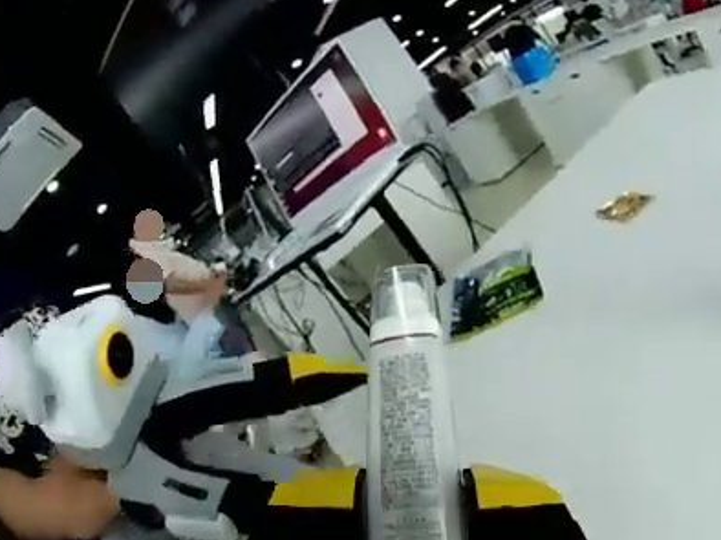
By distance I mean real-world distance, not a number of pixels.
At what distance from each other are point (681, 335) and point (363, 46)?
5.104 metres

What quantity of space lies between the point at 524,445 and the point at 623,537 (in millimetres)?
109

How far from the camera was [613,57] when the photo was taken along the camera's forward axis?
1.982 meters

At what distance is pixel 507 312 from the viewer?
0.394 meters

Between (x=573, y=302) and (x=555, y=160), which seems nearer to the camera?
(x=573, y=302)

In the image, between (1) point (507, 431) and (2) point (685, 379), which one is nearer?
(2) point (685, 379)

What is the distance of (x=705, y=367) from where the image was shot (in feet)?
0.559

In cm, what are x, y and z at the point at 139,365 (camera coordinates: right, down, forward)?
(-11.5, 4.5, 17.1)

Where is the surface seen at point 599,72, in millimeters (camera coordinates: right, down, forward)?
(1546, -1401, 2015)

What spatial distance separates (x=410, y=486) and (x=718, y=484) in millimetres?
175

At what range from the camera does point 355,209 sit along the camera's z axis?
19.85 inches

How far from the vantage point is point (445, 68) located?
4.896 metres

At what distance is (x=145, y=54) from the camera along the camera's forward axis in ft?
2.189

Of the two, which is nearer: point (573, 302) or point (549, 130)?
point (573, 302)

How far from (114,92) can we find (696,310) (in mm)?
1149

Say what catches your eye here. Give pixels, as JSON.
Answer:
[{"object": "white spray bottle", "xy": [408, 420]}]

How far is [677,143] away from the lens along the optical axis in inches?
16.53

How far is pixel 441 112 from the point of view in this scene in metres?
3.702
